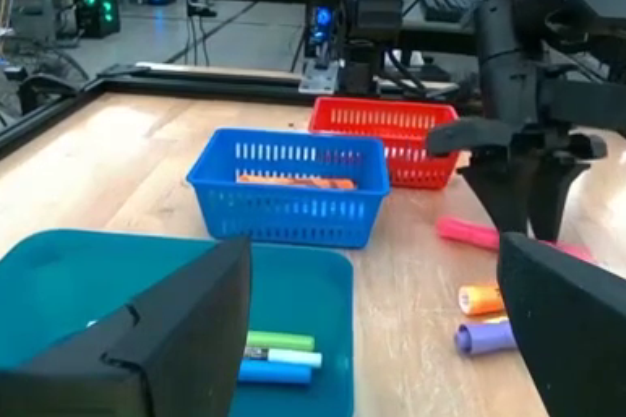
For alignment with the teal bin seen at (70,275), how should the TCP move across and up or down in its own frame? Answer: 0.157m left, then 0.110m down.
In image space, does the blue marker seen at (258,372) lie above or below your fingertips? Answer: Below.
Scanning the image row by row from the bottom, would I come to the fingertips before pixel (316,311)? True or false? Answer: False.
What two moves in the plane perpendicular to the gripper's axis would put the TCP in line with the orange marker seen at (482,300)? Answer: 0.095m right, then 0.150m down.
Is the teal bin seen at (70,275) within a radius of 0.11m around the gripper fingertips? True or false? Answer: False.
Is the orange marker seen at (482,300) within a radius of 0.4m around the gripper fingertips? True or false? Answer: True.
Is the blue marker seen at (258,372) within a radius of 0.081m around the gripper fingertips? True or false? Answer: False.
